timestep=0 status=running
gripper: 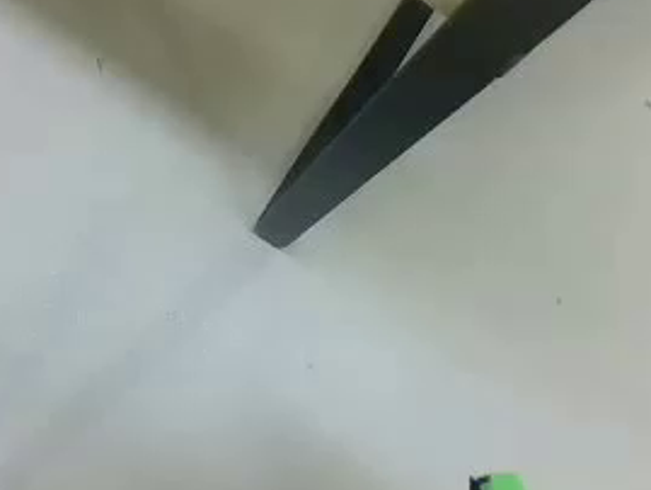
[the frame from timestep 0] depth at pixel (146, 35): 25.6 cm
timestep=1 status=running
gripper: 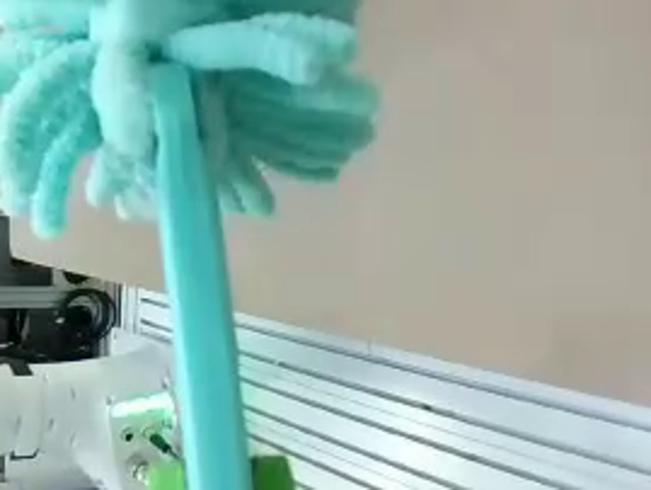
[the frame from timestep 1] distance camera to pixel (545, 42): 46.0 cm
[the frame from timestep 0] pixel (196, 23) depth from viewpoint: 26.1 cm
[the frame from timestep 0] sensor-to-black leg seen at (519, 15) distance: 11.4 cm
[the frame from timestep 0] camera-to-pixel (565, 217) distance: 28.3 cm
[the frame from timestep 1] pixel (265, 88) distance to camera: 15.8 cm
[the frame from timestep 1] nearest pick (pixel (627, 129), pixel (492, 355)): Pixel (627, 129)
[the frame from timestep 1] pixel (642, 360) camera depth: 40.7 cm
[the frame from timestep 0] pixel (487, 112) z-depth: 28.2 cm
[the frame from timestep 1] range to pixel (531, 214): 46.6 cm
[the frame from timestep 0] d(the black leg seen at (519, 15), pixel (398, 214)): 15.4 cm
